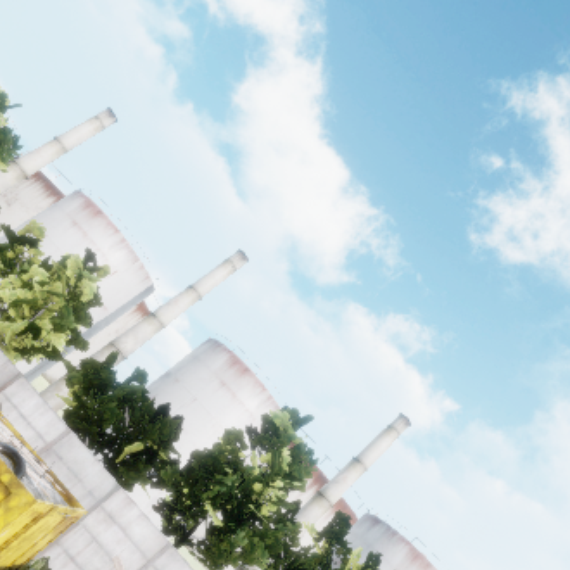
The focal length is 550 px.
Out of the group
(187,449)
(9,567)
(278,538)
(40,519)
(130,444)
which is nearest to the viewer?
(40,519)

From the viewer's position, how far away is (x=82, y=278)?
25.9m

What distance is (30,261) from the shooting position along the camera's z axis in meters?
31.3

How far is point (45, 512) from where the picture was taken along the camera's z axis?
1427 centimetres

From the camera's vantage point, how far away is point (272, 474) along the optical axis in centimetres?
2263

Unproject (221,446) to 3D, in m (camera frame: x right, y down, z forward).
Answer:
(-2.85, 7.50, 24.60)

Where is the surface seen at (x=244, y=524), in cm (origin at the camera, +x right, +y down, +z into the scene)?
(-170, 1011, 2197)

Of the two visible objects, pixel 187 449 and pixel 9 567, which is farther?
pixel 187 449

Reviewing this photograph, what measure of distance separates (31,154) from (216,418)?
33000 millimetres

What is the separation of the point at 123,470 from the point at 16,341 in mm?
6996

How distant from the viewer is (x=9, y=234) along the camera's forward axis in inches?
1136

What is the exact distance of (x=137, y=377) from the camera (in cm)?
2718

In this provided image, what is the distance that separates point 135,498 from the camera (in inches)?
1866

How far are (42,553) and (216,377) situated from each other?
3385 cm

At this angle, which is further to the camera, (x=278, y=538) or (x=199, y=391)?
(x=199, y=391)

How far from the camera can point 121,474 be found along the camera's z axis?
23.7 meters

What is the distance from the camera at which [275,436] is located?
2446 centimetres

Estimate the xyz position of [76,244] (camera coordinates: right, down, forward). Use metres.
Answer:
(-20.26, -3.34, 57.44)

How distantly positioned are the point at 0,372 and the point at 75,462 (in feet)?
15.1

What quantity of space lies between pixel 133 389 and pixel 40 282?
20.2 feet

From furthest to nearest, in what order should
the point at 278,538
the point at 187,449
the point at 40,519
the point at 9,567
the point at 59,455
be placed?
the point at 187,449 → the point at 278,538 → the point at 59,455 → the point at 9,567 → the point at 40,519

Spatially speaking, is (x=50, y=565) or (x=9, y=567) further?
(x=50, y=565)

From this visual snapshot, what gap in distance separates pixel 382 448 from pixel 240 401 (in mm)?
14325
